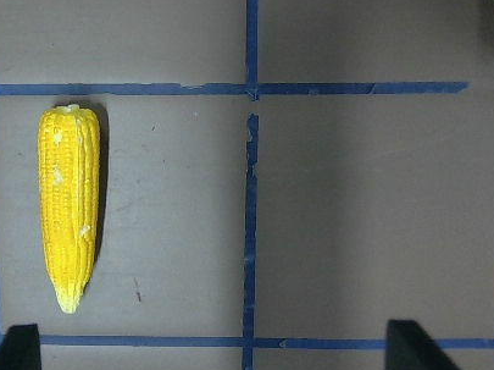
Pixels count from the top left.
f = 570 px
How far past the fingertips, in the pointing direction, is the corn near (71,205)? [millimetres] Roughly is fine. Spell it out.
three hundred fourteen millimetres
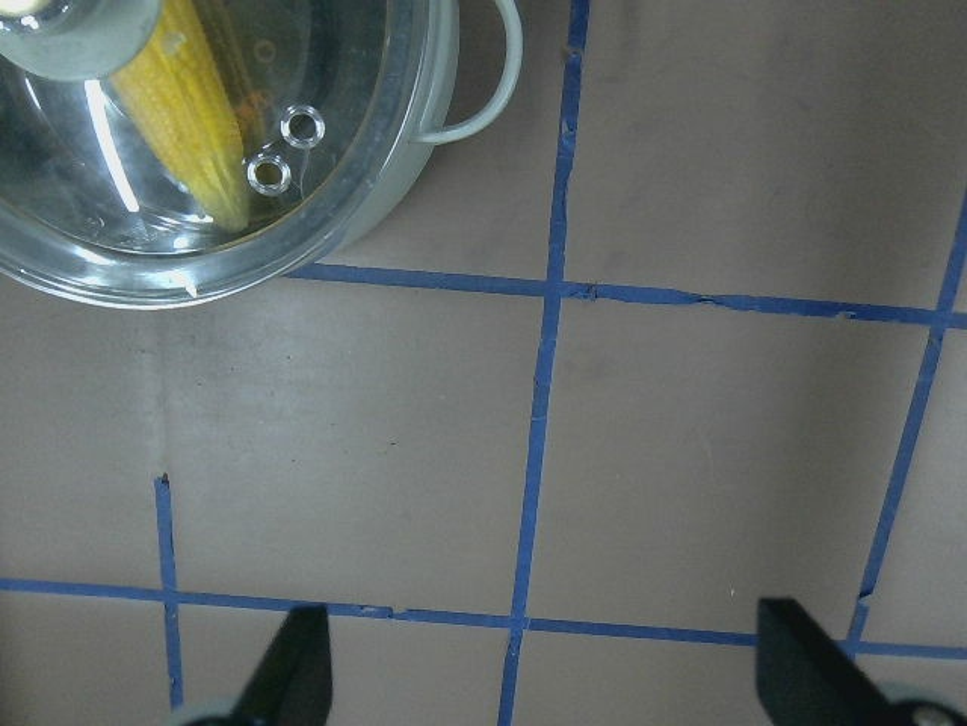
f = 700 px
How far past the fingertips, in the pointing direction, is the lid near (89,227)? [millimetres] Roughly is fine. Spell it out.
one hundred fifty-eight millimetres
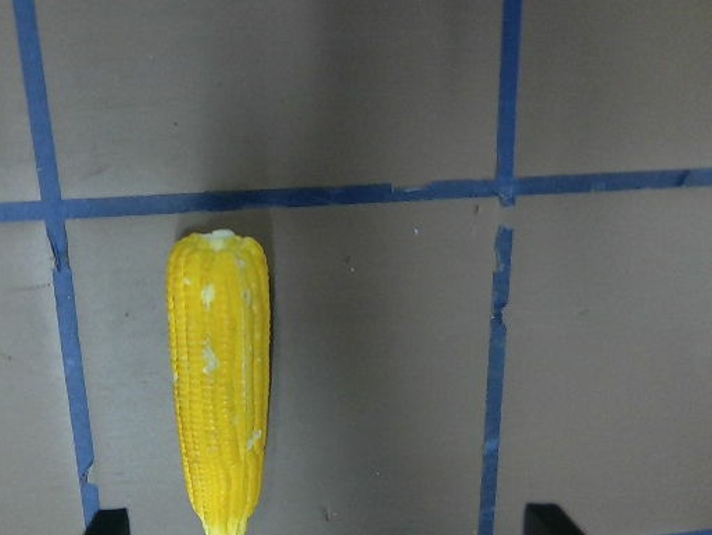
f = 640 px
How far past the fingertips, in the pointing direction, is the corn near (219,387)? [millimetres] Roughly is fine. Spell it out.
one hundred fifty-eight millimetres
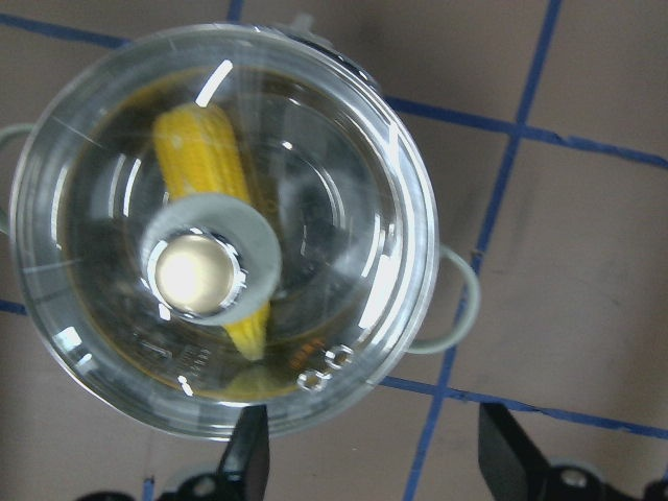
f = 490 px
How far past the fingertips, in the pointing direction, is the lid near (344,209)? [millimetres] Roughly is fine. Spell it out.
two hundred four millimetres
